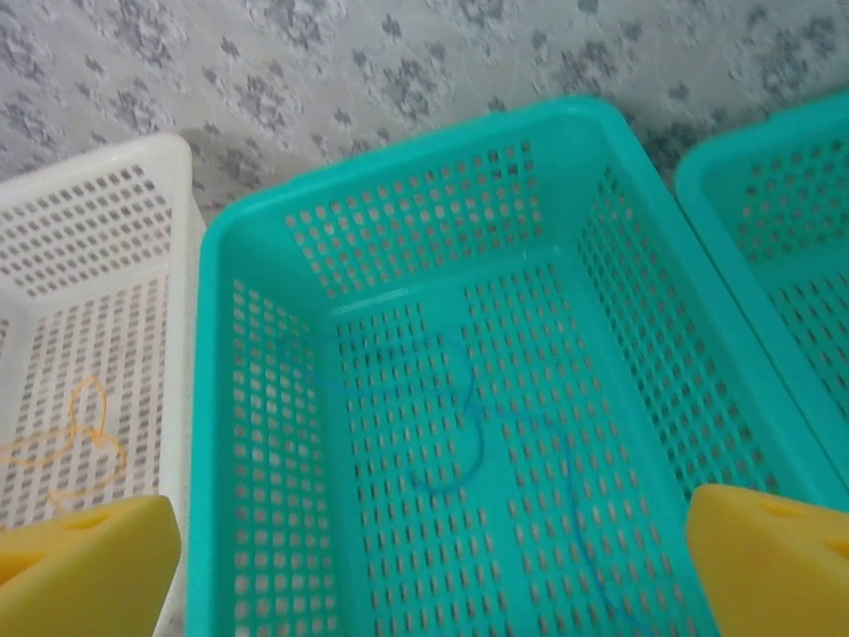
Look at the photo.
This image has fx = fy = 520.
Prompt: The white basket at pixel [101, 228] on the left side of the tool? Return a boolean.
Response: true

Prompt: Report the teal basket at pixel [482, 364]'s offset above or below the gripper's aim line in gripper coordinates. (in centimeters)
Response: 10.5 cm down

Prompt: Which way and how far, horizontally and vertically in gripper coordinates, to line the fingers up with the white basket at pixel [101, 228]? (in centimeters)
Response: 26.9 cm to the left, 4.2 cm down

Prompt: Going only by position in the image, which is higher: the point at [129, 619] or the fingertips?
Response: the fingertips

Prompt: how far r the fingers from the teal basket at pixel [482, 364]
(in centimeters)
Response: 26.0 cm

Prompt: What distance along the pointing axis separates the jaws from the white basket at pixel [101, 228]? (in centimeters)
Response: 34.9 cm

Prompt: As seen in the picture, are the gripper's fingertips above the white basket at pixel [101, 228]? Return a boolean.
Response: false

